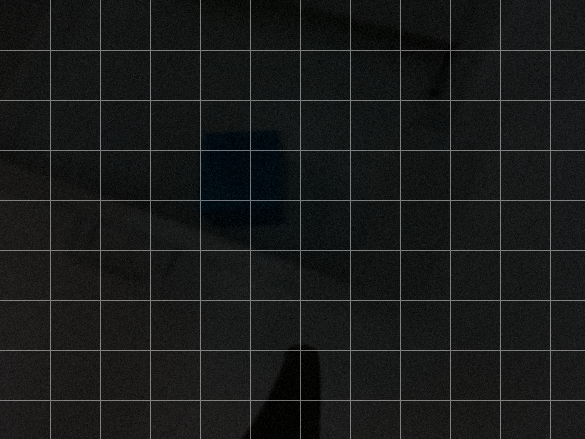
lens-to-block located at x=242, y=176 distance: 13.7 inches
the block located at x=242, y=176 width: 2.1 inches
